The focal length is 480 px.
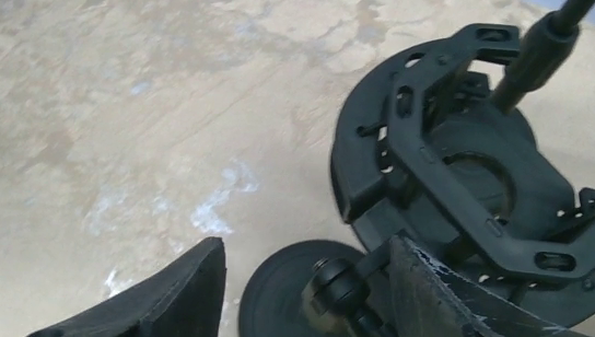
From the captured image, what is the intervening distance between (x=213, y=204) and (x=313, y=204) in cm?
7.3

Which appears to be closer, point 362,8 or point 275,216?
point 275,216

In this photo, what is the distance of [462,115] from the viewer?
0.20 m

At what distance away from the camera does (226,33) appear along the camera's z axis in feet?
1.33

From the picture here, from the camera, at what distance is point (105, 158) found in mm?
363

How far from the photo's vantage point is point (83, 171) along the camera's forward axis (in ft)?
1.18

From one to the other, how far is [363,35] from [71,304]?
305 millimetres

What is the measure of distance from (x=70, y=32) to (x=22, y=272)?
20.1 cm

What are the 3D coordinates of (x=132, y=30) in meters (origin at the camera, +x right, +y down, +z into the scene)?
(-0.138, -0.116, 0.407)

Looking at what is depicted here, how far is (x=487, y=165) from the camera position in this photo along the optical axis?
194 millimetres

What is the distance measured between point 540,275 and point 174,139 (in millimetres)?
286

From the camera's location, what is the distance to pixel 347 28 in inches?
16.04

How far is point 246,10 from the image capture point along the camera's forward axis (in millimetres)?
414

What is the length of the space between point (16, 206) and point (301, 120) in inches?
8.65

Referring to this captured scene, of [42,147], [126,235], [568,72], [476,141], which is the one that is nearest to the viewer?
[476,141]

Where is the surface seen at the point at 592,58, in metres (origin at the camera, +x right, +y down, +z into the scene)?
(0.251, -0.093, 0.398)

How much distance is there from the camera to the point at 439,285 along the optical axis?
0.10 meters

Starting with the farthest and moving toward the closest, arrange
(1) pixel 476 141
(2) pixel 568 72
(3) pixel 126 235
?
(2) pixel 568 72
(3) pixel 126 235
(1) pixel 476 141

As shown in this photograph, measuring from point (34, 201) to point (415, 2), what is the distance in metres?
0.35

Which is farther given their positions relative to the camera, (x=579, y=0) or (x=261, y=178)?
(x=261, y=178)

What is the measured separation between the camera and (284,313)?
1.004 feet

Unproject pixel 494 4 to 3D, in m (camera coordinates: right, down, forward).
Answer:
(0.174, -0.144, 0.418)

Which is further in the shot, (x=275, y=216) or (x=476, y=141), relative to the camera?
(x=275, y=216)
